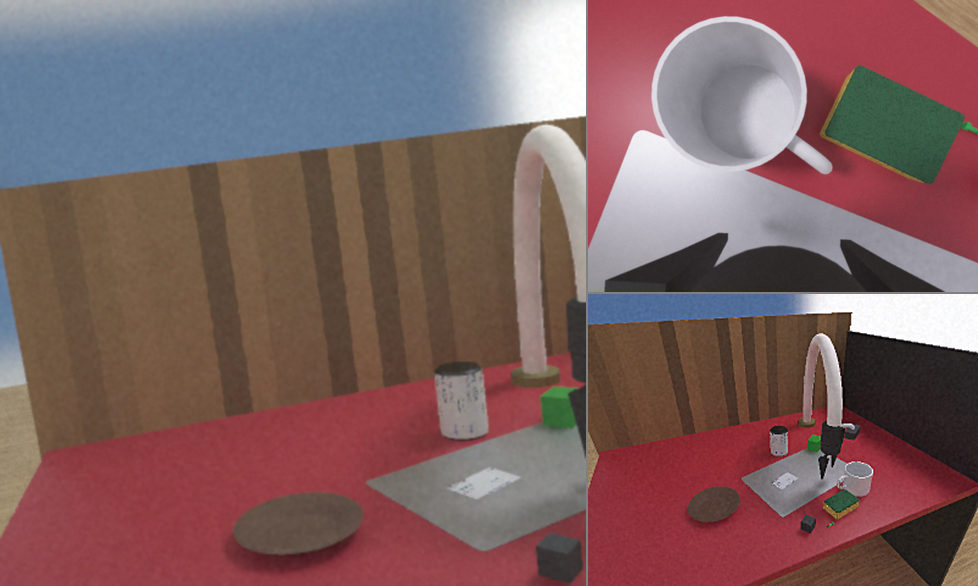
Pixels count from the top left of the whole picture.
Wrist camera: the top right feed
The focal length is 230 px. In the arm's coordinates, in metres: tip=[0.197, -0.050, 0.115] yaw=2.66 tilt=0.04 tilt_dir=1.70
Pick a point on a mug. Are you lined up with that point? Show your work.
Mug: at (732, 96)
Where the gripper would land: (783, 217)
Error right in the picture ≈ -0.051 m
Error up in the picture ≈ 0.108 m
Picture right, in the arm's axes = (cos(yaw), sin(yaw)) = (cos(2.66), sin(2.66)) = (-0.886, 0.463)
Picture up, in the arm's axes = (-sin(yaw), cos(yaw)) = (-0.463, -0.886)
Move = error right × picture right + error up × picture up = -0.051 × (-0.886, 0.463) + 0.108 × (-0.463, -0.886) = (-0.005, -0.119) m
Goal = tip + move = (0.197, -0.050) + (-0.005, -0.119) = (0.192, -0.169) m
Distance to move = √((-0.005)² + (-0.119)²) = 0.119 m
Lined up (within 0.02 m)? 0.119 ≥ 0.02, so no
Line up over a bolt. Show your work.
Bolt: at (969, 127)
Where the gripper would land: (783, 217)
Error right in the picture ≈ 0.161 m
Error up in the picture ≈ 0.089 m
Picture right, in the arm's axes = (cos(yaw), sin(yaw)) = (cos(2.66), sin(2.66)) = (-0.886, 0.463)
Picture up, in the arm's axes = (-sin(yaw), cos(yaw)) = (-0.463, -0.886)
Move = error right × picture right + error up × picture up = 0.161 × (-0.886, 0.463) + 0.089 × (-0.463, -0.886) = (-0.184, -0.004) m
Goal = tip + move = (0.197, -0.050) + (-0.184, -0.004) = (0.013, -0.054) m
Distance to move = √((-0.184)² + (-0.004)²) = 0.184 m
Lined up before the move (within 0.02 m)? 0.184 ≥ 0.02, so no
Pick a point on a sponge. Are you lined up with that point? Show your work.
Sponge: at (892, 125)
Where the gripper would land: (783, 217)
Error right in the picture ≈ 0.082 m
Error up in the picture ≈ 0.085 m
Picture right, in the arm's axes = (cos(yaw), sin(yaw)) = (cos(2.66), sin(2.66)) = (-0.886, 0.463)
Picture up, in the arm's axes = (-sin(yaw), cos(yaw)) = (-0.463, -0.886)
Move = error right × picture right + error up × picture up = 0.082 × (-0.886, 0.463) + 0.085 × (-0.463, -0.886) = (-0.112, -0.037) m
Goal = tip + move = (0.197, -0.050) + (-0.112, -0.037) = (0.085, -0.087) m
Distance to move = √((-0.112)² + (-0.037)²) = 0.118 m
Lined up (within 0.02 m)? 0.118 ≥ 0.02, so no
